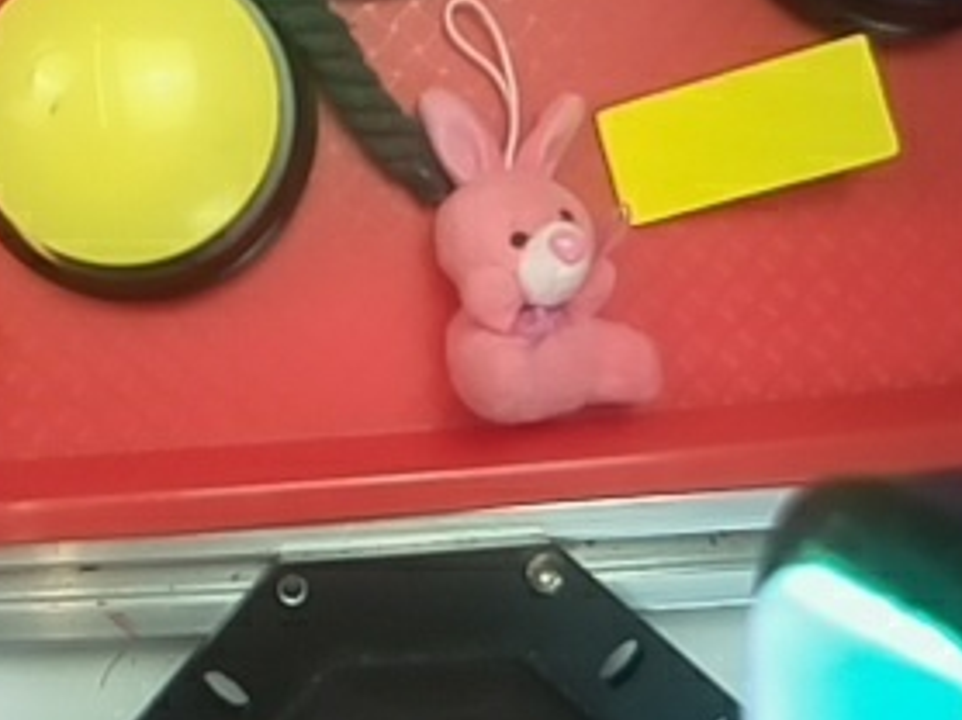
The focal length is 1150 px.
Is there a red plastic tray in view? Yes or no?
yes
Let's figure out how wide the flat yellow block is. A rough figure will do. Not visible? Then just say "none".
Probably around 32 mm.
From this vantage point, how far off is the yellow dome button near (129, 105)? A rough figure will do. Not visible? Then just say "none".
The camera is 261 mm from the yellow dome button near (129, 105).
